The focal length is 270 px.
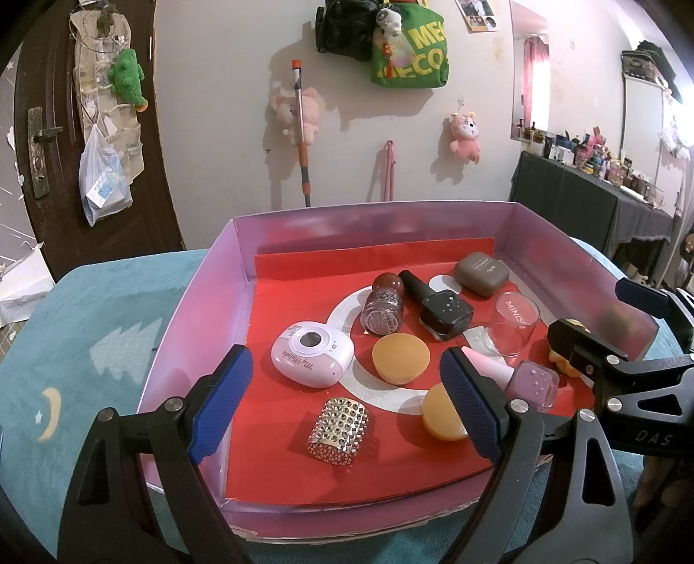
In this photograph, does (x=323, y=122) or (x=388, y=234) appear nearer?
(x=388, y=234)

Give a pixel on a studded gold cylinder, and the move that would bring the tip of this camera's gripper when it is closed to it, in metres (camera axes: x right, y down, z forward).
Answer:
[341,428], offset (-0.001, 0.037, -0.017)

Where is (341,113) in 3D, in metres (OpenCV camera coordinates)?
(-0.014, -0.687, 0.980)

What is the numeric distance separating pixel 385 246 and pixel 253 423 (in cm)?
18.8

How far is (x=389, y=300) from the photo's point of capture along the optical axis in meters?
0.19

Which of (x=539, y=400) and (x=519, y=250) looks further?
(x=519, y=250)

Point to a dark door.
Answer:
[38,152]

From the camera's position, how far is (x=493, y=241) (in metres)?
0.26

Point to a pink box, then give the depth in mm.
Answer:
(198, 312), 145 mm

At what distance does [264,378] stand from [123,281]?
26.6 centimetres

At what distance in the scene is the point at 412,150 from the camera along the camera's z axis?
3.612 ft

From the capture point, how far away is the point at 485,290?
21.6 centimetres

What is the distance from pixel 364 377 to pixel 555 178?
132.5 centimetres

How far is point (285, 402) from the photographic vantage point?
0.15 m

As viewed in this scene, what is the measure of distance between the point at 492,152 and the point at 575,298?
1268 mm

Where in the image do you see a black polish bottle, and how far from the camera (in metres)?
[442, 310], 0.190 metres

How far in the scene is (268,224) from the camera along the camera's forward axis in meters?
0.23

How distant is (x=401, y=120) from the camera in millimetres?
1017

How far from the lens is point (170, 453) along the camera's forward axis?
46 mm

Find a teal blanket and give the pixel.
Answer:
[86,347]

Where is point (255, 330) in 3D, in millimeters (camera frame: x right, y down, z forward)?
(-71, 42, 202)

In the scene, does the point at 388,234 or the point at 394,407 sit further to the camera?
the point at 388,234
